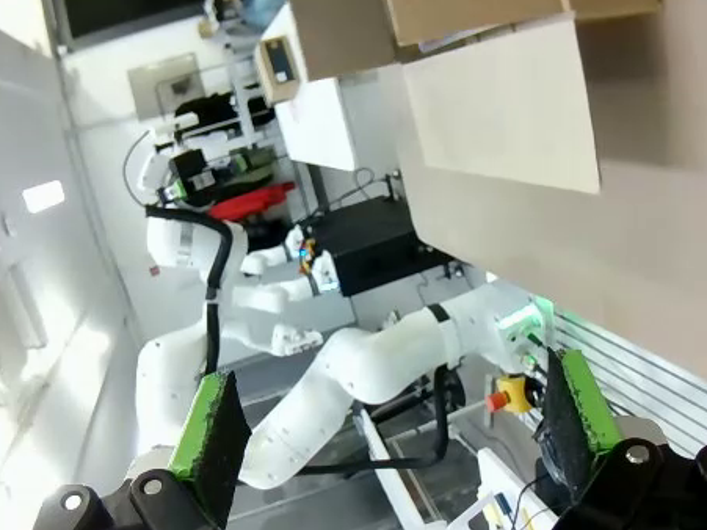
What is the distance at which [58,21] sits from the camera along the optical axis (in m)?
5.19

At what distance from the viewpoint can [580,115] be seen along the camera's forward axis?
38.7cm

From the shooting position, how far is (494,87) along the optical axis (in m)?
0.49

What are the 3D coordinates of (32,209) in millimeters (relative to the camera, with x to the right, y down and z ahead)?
(-2371, -390, 3725)

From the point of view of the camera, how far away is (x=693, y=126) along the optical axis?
15.40 inches

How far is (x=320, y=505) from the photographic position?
3678 mm

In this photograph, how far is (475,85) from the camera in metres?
0.52

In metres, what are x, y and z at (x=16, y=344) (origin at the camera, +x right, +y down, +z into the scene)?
(-1.940, 0.469, 2.864)

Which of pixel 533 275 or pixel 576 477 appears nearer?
pixel 576 477

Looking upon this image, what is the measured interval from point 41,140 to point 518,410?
454.1 centimetres

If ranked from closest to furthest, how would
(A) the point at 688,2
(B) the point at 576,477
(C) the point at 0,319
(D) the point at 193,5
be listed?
(B) the point at 576,477 → (A) the point at 688,2 → (C) the point at 0,319 → (D) the point at 193,5

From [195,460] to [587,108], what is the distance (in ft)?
1.21

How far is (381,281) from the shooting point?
2.94 meters

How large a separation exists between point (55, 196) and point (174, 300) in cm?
204.3

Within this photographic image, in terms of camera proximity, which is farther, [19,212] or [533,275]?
[19,212]

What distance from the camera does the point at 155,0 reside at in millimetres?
5506

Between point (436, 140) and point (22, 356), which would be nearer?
point (436, 140)

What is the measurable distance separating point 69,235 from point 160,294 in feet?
5.50

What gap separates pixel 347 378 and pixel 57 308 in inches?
139.09

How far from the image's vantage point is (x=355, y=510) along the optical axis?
360.2 cm

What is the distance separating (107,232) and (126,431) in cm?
227.2

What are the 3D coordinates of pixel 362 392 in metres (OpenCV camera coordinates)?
(0.015, 0.209, 0.914)

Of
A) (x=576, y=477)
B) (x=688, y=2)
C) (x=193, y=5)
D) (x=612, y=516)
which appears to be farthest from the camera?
(x=193, y=5)
